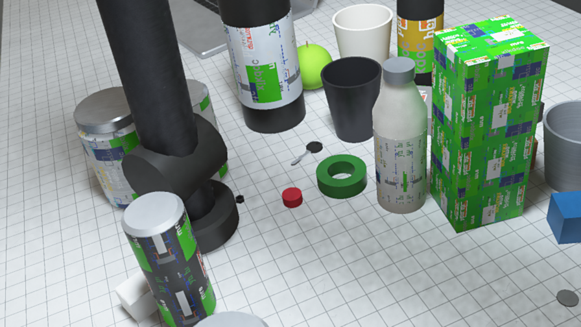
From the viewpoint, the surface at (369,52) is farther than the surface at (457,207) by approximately 18.5cm.
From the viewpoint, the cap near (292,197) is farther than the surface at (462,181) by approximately 10.4cm.
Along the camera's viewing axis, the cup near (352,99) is 66.8cm out.
